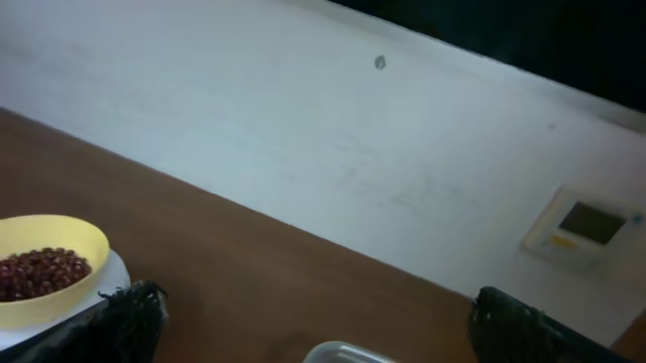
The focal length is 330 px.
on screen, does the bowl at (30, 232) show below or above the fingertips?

above

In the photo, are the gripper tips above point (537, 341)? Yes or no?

yes

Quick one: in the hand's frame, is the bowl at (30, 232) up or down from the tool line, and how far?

11.9 cm down

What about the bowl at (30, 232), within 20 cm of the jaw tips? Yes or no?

no

